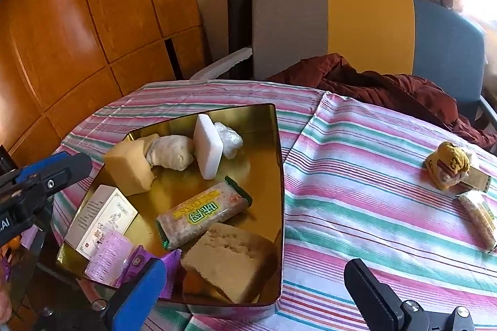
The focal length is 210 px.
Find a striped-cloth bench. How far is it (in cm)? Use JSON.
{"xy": [360, 231], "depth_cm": 20.7}
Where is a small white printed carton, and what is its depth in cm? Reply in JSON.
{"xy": [101, 221], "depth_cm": 20.8}
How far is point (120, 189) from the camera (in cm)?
28.1
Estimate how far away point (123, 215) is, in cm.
24.1
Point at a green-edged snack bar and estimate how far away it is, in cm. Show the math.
Position in the image: (204, 217)
Edges: (160, 237), (242, 188)
Apparent size = √((242 - 160)² + (237 - 188)²) = 96 px
Actual size ≈ 10.7 cm
Distance = focal length × actual size / apparent size = 210 × 10.7 / 96 = 23.4 cm
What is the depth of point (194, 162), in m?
0.319
